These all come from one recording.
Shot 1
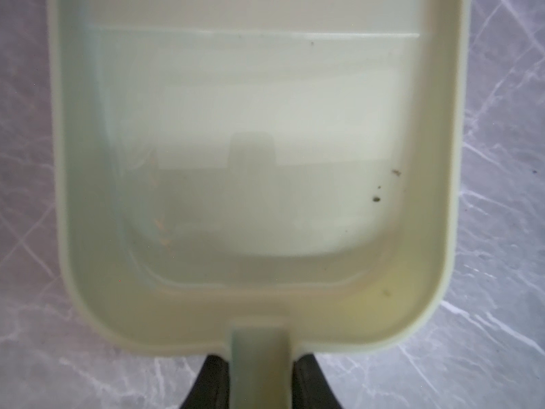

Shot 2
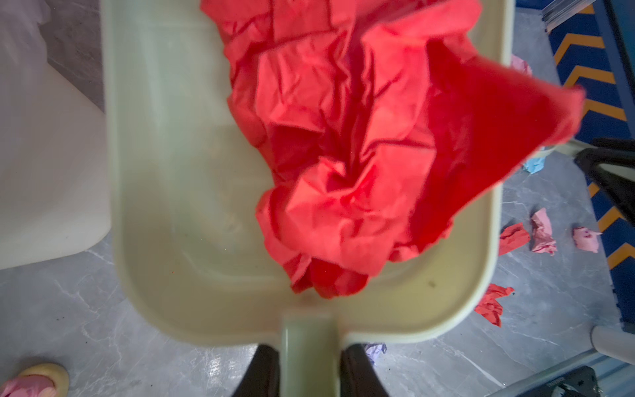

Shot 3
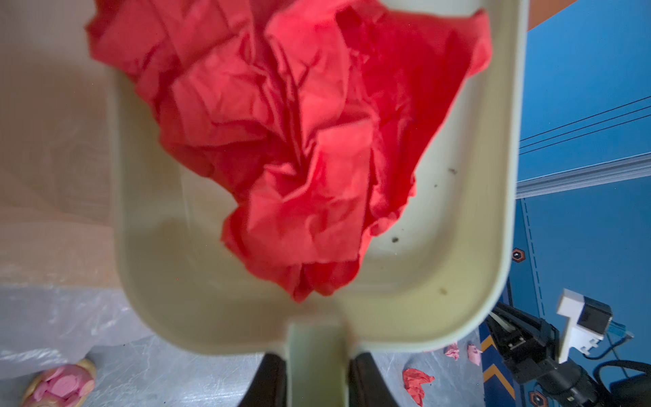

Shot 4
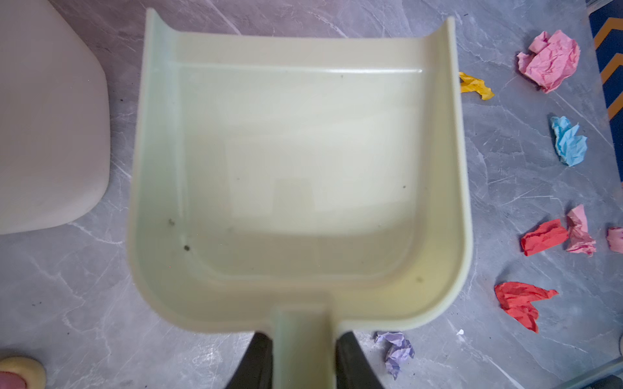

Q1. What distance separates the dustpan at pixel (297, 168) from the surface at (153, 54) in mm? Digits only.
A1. 72

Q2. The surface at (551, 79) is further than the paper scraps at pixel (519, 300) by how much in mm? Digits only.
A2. 70

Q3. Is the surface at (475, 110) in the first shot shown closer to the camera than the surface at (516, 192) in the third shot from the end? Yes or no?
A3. yes

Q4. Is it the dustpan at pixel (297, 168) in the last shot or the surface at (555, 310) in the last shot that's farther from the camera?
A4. surface at (555, 310) in the last shot

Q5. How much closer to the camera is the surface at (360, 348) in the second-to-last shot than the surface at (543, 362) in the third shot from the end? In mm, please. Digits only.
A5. 344

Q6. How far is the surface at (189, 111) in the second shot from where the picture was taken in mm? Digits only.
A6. 93

